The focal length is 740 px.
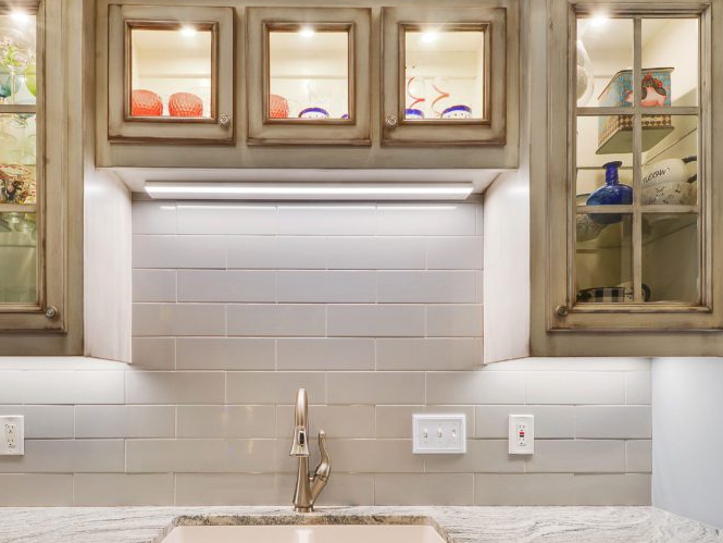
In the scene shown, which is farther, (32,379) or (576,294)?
(32,379)

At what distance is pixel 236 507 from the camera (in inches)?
76.1

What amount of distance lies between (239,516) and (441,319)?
0.75 m

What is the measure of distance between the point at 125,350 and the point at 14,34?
80cm

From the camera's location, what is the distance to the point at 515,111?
5.66 ft

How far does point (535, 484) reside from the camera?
2.01 meters

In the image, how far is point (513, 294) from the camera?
1740 millimetres

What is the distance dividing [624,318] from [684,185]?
0.32 metres

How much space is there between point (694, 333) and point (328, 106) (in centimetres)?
95

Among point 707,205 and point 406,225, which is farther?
point 406,225

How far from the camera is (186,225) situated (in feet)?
6.54

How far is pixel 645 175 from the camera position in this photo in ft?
5.46

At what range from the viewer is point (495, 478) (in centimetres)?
200

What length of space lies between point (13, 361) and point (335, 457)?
35.6 inches

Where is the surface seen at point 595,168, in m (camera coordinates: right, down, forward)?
(0.51, -0.22, 1.67)

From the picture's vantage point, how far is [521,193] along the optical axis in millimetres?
1703

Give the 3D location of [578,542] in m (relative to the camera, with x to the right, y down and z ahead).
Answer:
(0.47, 0.58, 1.60)

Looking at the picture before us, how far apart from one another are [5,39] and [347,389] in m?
1.18

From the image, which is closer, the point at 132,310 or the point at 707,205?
the point at 707,205

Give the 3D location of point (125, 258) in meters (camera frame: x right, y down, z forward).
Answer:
(-0.62, -0.03, 1.92)

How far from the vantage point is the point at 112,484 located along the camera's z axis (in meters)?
1.92
